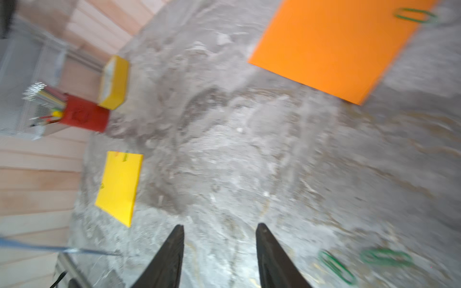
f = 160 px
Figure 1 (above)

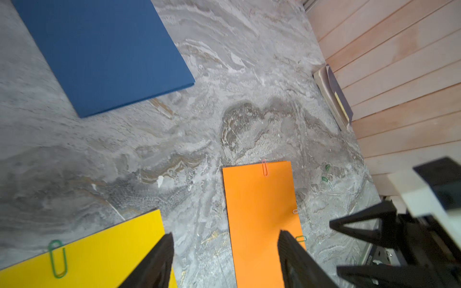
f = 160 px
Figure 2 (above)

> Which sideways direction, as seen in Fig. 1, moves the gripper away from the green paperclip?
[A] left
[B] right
A
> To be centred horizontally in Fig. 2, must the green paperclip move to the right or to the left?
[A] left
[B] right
B
